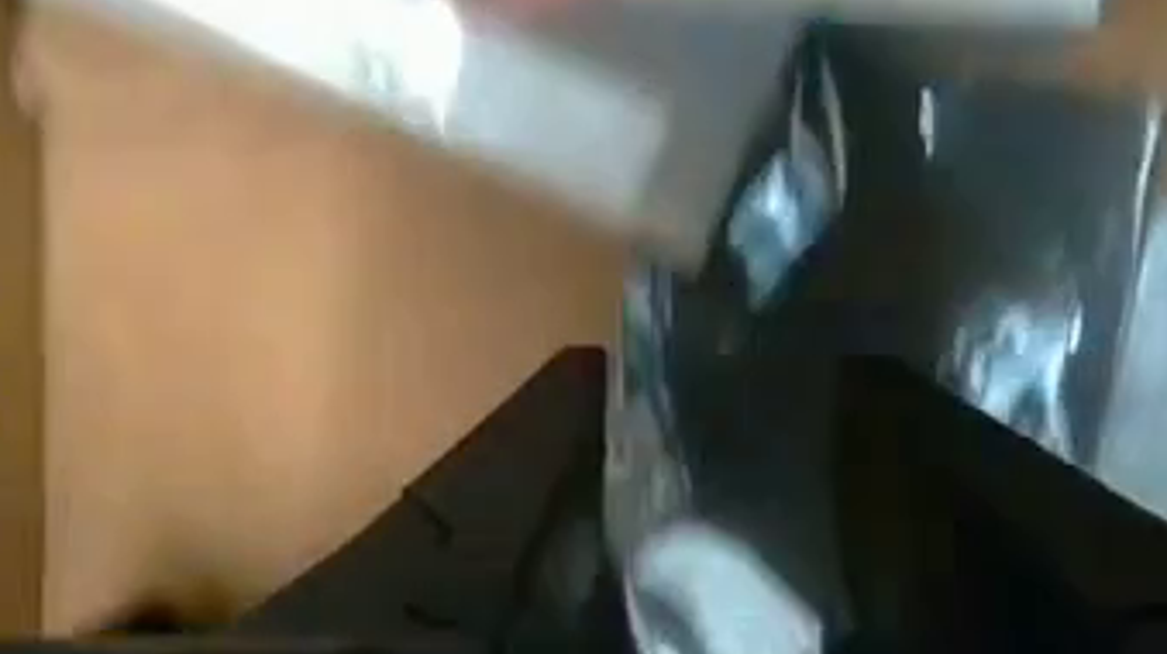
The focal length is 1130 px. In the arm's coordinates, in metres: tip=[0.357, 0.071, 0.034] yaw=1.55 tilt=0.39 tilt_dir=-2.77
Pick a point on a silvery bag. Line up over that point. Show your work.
Silvery bag: at (900, 239)
Spot straight below the gripper: (741, 343)
Gap right in the image ≈ 0.020 m
Gap up in the image ≈ 0.014 m
Image right, in the arm's axes = (cos(yaw), sin(yaw)) = (cos(1.55), sin(1.55)) = (0.021, 1.000)
Image up, in the arm's axes = (-sin(yaw), cos(yaw)) = (-1.000, 0.021)
Move = gap right × image right + gap up × image up = 0.020 × (0.021, 1.000) + 0.014 × (-1.000, 0.021) = (-0.014, 0.020) m
New position = tip + move = (0.357, 0.071) + (-0.014, 0.020) = (0.343, 0.091) m
Length of the move = √((-0.014)² + 0.020²) = 0.024 m
Lined up already (within 0.02 m)? 0.024 ≥ 0.02, so no
